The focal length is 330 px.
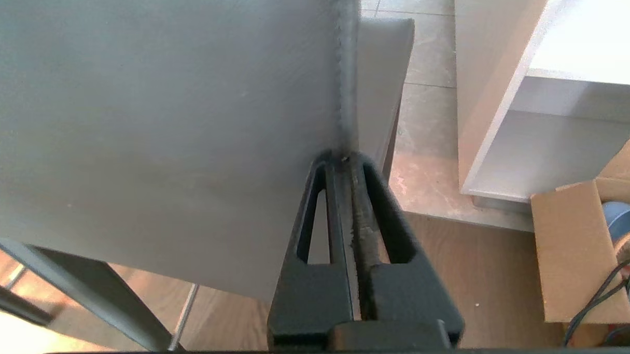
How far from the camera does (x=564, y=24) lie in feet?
2.025

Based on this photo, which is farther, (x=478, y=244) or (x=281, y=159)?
(x=478, y=244)

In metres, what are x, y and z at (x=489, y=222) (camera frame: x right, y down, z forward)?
(0.479, 0.124, 0.901)

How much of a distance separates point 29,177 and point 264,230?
0.144 meters

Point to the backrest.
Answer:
(166,118)

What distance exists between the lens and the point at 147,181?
0.559 feet

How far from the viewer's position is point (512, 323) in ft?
2.439

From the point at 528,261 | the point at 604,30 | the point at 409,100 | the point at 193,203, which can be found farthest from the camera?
the point at 409,100

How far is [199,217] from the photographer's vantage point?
0.185 meters

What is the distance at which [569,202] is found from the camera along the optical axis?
0.699 m

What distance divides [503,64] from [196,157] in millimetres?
685

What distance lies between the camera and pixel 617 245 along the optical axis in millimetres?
623

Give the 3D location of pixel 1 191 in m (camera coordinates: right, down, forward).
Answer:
(-0.207, 0.010, 0.220)

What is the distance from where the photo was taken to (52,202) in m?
0.216

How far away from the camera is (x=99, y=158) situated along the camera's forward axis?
6.57 inches

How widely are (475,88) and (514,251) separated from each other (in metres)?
0.431

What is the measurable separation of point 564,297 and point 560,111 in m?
0.608

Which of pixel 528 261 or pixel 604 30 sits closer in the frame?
pixel 604 30
